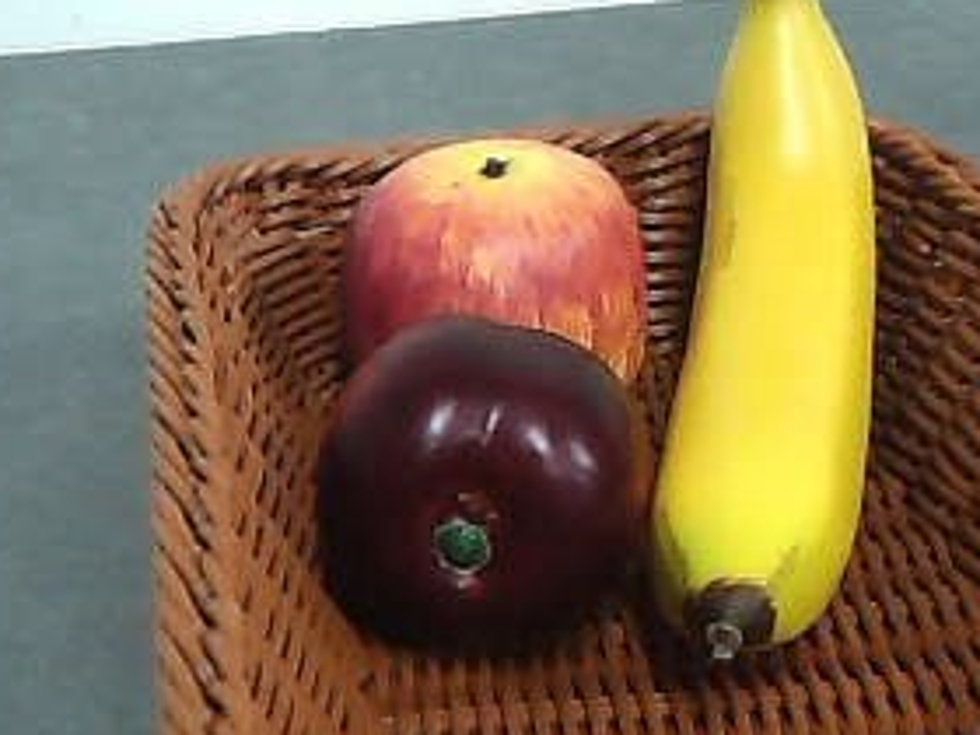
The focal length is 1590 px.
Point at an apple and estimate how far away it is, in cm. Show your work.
Position in the image: (502, 229)
Opposite edges: (348, 243), (641, 266)
Apparent size = sqrt((641 - 348)^2 + (266 - 243)^2) = 294 px
True size ≈ 6.4 cm
Depth = focal length * true size / apparent size = 1590 * 6.4 / 294 = 34.6 cm
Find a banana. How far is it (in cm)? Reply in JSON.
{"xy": [761, 491], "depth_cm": 29.1}
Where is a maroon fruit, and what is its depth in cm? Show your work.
Position in the image: (488, 463)
Opposite edges: (320, 459), (644, 514)
Apparent size = sqrt((644 - 320)^2 + (514 - 459)^2) = 329 px
True size ≈ 6.2 cm
Depth = focal length * true size / apparent size = 1590 * 6.2 / 329 = 30.0 cm
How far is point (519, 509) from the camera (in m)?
0.290
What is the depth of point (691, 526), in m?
0.290
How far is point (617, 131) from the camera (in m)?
0.401
